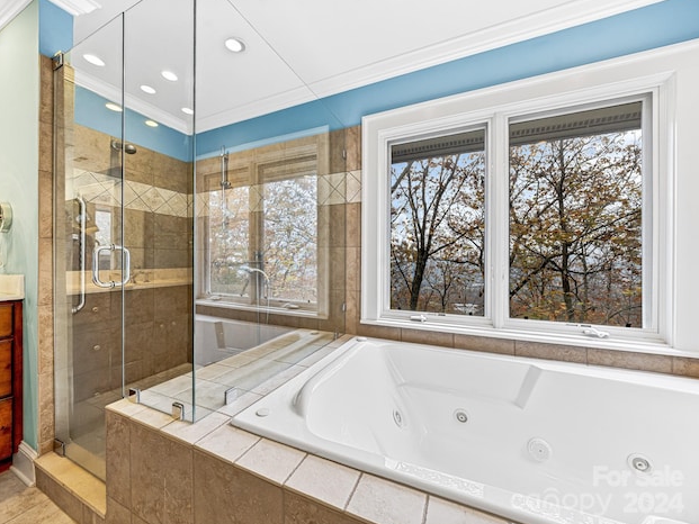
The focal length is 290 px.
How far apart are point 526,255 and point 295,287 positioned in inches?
57.1

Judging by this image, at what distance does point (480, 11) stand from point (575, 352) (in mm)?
1912

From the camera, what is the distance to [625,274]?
5.21 ft

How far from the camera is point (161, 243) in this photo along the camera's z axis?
5.08 ft

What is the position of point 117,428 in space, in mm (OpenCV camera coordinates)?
(-874, 628, 1099)

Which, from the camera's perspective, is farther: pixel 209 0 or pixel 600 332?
pixel 600 332

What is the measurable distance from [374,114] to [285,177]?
0.80 metres

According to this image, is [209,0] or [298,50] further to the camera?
[298,50]

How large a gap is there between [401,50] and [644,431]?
2.35 metres

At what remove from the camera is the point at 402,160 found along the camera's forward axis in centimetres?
212

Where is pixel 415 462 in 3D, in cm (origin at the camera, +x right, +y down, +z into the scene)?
(32, 97, 141)

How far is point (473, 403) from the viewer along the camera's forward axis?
157 centimetres

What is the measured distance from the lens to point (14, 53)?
1611 mm

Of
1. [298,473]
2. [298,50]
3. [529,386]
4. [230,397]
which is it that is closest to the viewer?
[298,473]

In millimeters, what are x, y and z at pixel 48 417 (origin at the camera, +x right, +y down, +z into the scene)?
(-1569, 812, 1523)

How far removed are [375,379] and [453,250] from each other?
0.98 metres

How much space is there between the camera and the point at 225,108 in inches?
62.2

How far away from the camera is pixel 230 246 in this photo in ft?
5.50

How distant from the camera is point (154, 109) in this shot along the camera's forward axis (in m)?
1.49

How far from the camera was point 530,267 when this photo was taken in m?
1.77

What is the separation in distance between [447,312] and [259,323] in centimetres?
123

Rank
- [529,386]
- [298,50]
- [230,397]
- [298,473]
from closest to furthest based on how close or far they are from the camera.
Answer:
[298,473], [230,397], [529,386], [298,50]
